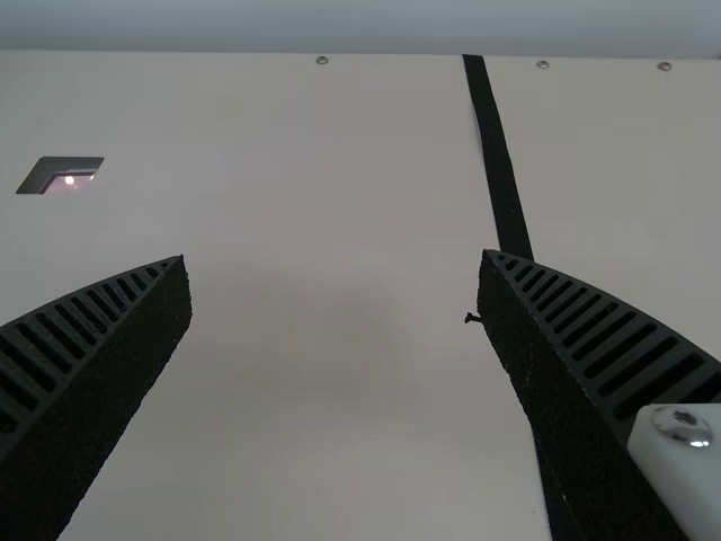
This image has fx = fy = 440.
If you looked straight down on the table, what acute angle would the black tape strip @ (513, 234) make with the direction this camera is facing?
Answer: 2 deg
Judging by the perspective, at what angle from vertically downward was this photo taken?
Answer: 37 deg
